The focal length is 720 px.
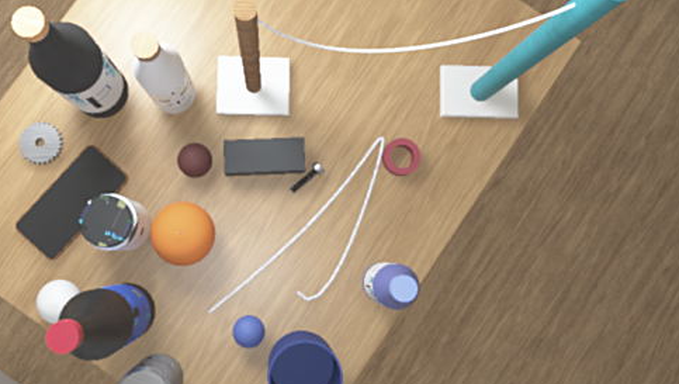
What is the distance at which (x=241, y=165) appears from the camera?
3.114ft

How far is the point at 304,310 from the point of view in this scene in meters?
0.977

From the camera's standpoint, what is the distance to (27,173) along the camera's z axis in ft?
3.140

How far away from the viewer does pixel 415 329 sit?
1.720 metres

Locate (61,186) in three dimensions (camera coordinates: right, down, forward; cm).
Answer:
(-37.5, -0.7, 95.2)

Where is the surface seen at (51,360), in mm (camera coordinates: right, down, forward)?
(-665, 389, 1635)

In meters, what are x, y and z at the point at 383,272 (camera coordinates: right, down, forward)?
(0.051, 0.096, 0.873)

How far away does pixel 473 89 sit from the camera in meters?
0.993

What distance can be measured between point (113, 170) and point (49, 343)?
0.351 m

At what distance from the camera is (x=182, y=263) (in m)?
0.912

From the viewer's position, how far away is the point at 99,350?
29.33 inches

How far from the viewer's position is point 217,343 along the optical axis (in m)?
0.962

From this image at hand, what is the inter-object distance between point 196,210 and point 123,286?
0.130 meters

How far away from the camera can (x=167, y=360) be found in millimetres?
915

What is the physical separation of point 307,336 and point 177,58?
0.375 meters
